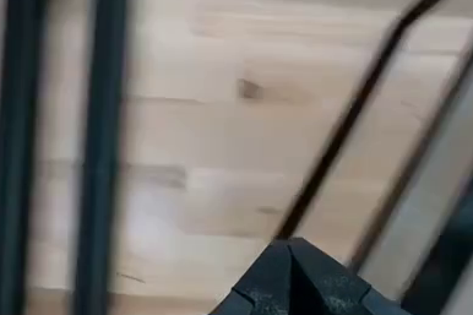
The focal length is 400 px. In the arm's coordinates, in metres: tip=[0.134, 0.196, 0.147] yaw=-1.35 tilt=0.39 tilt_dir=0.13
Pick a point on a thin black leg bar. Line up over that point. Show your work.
Thin black leg bar: at (343, 132)
Going straight down, the gripper lands at: (253, 221)
Offset right in the image ~ 0.061 m
Offset up in the image ~ 0.059 m
Image right, in the arm's axes = (cos(yaw), sin(yaw)) = (cos(-1.35), sin(-1.35)) = (0.219, -0.976)
Image up, in the arm's axes = (-sin(yaw), cos(yaw)) = (0.976, 0.219)
Move = offset right * image right + offset up * image up = 0.061 * (0.219, -0.976) + 0.059 * (0.976, 0.219) = (0.071, -0.047) m
Target = tip + move = (0.134, 0.196) + (0.071, -0.047) = (0.205, 0.149) m
Length of the move = sqrt(0.071**2 + (-0.047)**2) = 0.085 m
Lined up before moving (within 0.02 m)? 0.085 >= 0.02, so no
